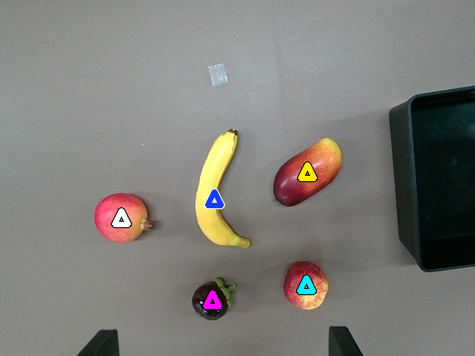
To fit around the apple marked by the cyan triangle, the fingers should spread 6.8 cm.
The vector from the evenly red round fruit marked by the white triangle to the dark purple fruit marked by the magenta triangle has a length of 18.9 cm.
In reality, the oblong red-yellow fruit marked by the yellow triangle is 6.3 cm wide.
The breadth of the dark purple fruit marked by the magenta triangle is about 6.3 cm.
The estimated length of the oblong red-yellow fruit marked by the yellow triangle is 11.4 cm.
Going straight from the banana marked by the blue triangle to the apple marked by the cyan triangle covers 19.2 cm.
